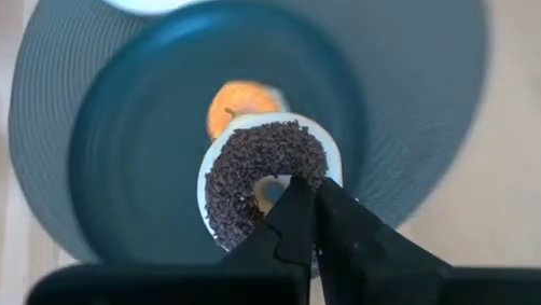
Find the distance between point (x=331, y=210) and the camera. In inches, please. Around 3.3 in.
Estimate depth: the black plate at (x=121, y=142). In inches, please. 9.7 in or so.
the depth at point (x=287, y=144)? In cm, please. About 10.5 cm.
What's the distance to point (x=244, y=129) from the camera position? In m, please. Close to 0.108 m.
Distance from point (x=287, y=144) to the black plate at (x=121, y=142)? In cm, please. approx 17.9 cm
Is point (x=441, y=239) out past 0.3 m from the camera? No.
